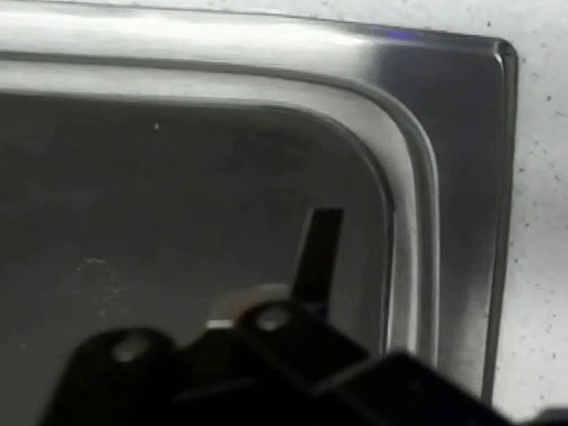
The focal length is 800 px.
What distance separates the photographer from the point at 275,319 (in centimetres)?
11.6

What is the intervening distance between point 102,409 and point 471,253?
0.263m

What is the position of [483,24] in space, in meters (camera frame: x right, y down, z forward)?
(0.079, -0.075, 0.309)

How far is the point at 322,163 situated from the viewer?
1.425 ft

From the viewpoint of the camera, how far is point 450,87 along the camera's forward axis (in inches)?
12.49

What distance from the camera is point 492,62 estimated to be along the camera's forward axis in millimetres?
310

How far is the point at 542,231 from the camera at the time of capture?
0.338m

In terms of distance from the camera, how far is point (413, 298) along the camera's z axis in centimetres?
36.1

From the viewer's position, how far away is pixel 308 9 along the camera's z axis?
320mm

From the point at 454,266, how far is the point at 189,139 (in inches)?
6.91

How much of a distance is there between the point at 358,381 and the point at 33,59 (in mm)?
285

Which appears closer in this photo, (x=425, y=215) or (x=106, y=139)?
(x=425, y=215)

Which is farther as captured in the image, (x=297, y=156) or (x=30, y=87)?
(x=297, y=156)

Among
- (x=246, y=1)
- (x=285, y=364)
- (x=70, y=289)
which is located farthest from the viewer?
(x=70, y=289)

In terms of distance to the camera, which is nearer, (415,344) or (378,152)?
(378,152)

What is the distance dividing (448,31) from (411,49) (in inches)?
0.65

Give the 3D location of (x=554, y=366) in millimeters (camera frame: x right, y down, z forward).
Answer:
(124, 71, 362)

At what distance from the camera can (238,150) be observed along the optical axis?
449mm

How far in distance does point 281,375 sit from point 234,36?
23.7cm

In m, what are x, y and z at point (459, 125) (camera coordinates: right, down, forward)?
(0.072, -0.036, 0.323)

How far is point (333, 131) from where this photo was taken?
34.2 centimetres

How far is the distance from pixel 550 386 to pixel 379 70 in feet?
0.553

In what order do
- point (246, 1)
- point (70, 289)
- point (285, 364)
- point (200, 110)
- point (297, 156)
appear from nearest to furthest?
point (285, 364) → point (246, 1) → point (200, 110) → point (297, 156) → point (70, 289)
